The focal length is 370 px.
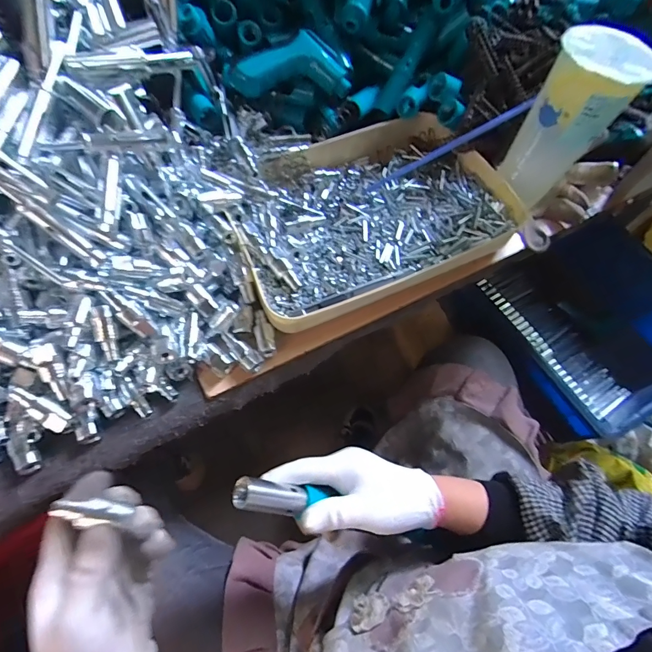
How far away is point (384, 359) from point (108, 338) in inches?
30.90

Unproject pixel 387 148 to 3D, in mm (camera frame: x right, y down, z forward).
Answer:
(84, -242, 522)

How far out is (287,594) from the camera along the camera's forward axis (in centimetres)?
43.6

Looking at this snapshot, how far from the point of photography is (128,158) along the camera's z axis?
0.384 m

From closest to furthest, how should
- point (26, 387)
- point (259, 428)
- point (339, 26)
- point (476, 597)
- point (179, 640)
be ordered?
point (476, 597)
point (26, 387)
point (179, 640)
point (339, 26)
point (259, 428)

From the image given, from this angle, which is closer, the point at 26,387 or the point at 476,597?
the point at 476,597

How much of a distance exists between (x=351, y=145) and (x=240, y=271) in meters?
0.250

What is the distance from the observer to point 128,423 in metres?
0.353

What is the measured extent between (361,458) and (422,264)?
0.214 m

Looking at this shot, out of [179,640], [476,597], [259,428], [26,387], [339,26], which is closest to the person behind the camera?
[476,597]

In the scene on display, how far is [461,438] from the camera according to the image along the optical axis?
50.8 centimetres

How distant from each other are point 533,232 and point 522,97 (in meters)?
0.159

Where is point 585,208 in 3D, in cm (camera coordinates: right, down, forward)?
(33.7, -15.1, 49.5)

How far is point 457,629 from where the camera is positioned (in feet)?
0.741

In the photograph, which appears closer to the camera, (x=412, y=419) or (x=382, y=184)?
(x=382, y=184)

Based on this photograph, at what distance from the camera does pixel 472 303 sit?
706mm

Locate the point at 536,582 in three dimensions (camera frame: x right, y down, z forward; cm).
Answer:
(13.2, 16.1, 22.8)

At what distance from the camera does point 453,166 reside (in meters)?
0.502

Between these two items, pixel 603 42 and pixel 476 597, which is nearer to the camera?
pixel 476 597

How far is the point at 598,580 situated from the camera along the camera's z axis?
0.222 metres

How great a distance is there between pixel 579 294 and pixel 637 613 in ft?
2.215

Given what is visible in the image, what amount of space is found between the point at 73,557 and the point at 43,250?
25.8 cm

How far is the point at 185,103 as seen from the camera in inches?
18.51
